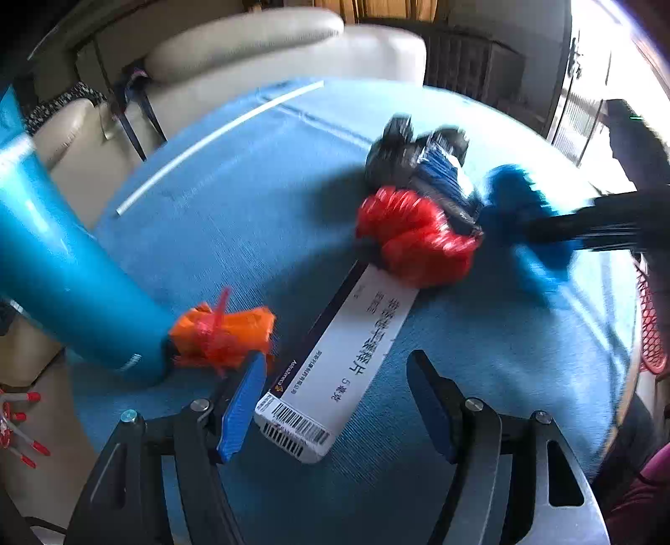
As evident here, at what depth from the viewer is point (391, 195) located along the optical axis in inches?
6.65

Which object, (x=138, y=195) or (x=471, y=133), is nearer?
(x=138, y=195)

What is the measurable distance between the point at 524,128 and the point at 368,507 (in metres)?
0.702

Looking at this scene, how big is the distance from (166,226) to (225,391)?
0.237m

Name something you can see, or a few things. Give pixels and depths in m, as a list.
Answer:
- white box (335, 365): 0.150 m

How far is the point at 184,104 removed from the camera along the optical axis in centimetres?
41.4

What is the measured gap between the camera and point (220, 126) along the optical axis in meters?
0.382

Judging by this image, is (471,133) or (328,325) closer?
(328,325)

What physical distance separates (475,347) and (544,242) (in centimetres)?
9.9

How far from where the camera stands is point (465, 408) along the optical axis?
0.232 ft

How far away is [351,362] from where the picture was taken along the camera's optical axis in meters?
0.150

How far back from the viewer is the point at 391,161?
0.205 m

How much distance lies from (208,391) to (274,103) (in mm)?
534

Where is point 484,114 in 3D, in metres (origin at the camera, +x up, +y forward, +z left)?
(0.384, 0.400, -0.331)

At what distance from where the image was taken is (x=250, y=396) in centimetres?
9.3

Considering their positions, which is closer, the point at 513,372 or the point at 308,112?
the point at 513,372

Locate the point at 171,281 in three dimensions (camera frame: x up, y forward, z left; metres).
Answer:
(0.006, 0.194, 0.143)

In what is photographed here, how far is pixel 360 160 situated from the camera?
0.271 m
